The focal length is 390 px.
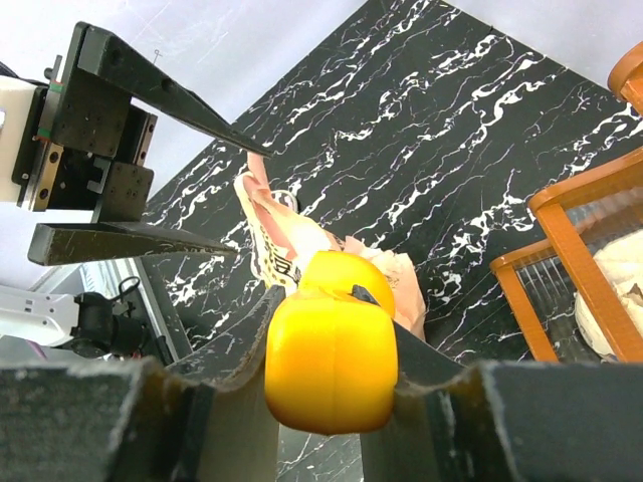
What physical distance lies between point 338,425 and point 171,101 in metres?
0.21

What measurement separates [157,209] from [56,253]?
2.076ft

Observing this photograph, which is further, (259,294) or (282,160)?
(282,160)

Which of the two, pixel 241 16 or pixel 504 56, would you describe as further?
pixel 241 16

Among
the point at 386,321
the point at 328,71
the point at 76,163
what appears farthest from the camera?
the point at 328,71

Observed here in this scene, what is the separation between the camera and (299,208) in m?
0.65

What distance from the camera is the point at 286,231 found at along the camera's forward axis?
298mm

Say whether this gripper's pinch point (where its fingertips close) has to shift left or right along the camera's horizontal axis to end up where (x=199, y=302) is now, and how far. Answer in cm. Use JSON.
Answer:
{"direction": "left", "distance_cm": 4.1}

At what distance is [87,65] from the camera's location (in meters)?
0.19

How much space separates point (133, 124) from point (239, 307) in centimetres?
41.4

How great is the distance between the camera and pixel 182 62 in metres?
0.70

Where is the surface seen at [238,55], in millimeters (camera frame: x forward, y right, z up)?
(744, -165, 361)

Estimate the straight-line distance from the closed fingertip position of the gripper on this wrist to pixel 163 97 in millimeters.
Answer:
156

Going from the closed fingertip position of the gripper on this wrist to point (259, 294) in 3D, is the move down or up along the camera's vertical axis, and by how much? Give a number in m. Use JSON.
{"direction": "down", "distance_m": 0.059}

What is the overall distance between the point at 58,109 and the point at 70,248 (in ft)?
0.23

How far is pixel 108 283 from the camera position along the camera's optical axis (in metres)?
0.78

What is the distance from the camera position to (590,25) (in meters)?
0.47

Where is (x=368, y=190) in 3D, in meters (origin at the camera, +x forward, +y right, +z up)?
(0.610, 0.066, 0.085)

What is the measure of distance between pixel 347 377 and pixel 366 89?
2.232ft

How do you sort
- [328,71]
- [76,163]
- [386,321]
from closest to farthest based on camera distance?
[386,321]
[76,163]
[328,71]

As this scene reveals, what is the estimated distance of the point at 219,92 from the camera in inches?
30.59

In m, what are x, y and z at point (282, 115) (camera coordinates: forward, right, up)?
(0.744, -0.081, 0.245)

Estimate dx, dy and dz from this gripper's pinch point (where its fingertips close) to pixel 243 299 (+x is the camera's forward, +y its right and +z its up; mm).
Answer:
(483, -130, -68)

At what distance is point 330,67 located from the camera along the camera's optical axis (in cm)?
73.8

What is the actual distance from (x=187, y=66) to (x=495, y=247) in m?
0.61

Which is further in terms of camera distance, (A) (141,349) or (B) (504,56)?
(B) (504,56)

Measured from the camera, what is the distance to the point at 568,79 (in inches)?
21.30
